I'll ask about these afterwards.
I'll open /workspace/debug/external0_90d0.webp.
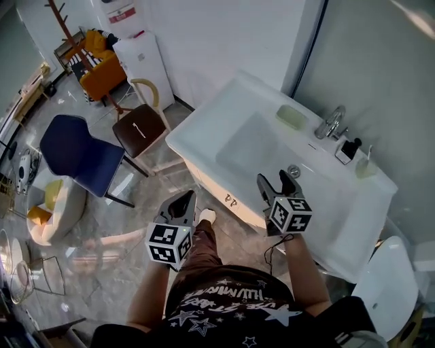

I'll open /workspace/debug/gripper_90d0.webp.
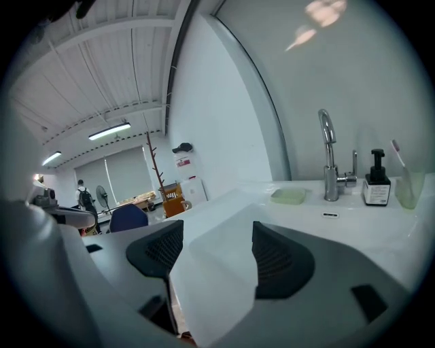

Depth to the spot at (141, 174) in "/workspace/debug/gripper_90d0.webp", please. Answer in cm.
357 centimeters.
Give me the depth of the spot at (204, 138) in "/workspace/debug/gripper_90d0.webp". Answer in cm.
102 centimeters.
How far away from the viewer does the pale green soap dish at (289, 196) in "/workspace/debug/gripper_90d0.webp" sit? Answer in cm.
35 centimeters.
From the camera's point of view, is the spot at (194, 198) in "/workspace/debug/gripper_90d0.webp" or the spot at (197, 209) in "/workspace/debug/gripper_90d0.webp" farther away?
The spot at (194, 198) in "/workspace/debug/gripper_90d0.webp".
